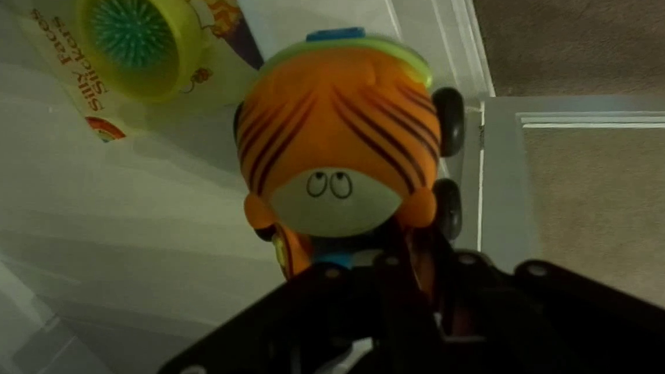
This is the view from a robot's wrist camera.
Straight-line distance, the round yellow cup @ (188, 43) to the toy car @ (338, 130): 10.7 cm.
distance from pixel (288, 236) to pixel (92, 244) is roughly 29.8 cm
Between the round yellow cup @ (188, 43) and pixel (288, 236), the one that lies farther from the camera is the round yellow cup @ (188, 43).
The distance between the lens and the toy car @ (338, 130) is 13.9 cm.
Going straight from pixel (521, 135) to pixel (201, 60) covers 56.1 cm.
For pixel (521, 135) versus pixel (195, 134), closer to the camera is pixel (195, 134).
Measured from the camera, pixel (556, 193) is 96.1 cm away.
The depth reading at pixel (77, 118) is 29.1 cm.
